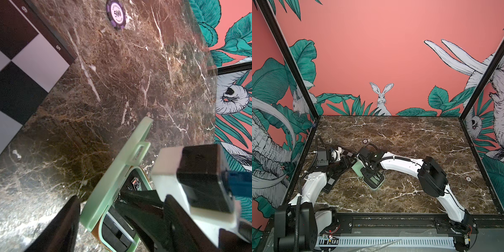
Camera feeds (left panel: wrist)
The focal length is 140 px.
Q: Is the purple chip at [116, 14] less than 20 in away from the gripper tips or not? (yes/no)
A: Yes.
